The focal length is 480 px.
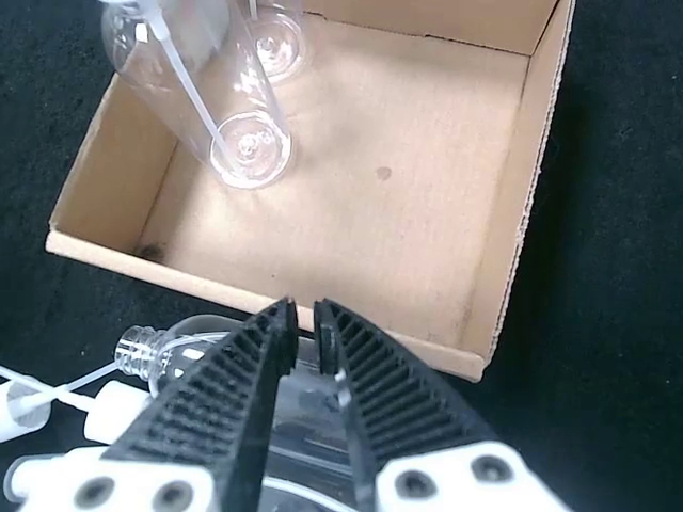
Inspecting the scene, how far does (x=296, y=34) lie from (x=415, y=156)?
8.4 centimetres

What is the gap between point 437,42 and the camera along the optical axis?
22.3 centimetres

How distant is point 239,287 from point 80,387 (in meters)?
0.080

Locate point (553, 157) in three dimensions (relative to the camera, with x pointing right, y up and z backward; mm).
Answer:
(93, 39, -207)

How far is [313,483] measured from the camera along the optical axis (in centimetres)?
15.6

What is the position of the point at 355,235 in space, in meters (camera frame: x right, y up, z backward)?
(0.009, 0.006, -0.208)

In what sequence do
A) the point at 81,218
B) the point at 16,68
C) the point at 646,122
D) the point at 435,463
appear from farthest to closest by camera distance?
the point at 16,68 → the point at 646,122 → the point at 81,218 → the point at 435,463

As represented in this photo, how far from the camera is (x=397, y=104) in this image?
0.219 m

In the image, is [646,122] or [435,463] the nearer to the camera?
[435,463]

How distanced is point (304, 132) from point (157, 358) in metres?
0.116

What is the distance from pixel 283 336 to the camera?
0.120m

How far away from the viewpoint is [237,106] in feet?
0.751

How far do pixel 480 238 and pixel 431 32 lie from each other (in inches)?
3.81

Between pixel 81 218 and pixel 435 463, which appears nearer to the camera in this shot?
pixel 435 463

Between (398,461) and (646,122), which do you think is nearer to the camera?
(398,461)

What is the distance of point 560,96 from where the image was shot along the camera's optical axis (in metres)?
0.213

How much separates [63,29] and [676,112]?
298 millimetres

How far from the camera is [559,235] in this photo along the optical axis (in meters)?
0.200

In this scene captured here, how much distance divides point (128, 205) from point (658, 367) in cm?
21.8

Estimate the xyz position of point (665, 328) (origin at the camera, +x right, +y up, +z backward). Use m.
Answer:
(0.127, -0.030, -0.186)

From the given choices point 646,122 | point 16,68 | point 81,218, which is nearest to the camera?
point 81,218

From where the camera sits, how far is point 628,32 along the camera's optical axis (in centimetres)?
21.6

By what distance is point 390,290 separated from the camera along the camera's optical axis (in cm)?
20.1
